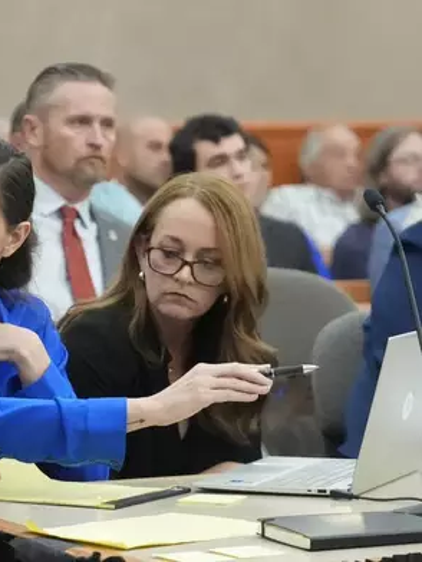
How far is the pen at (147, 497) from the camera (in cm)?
552.7
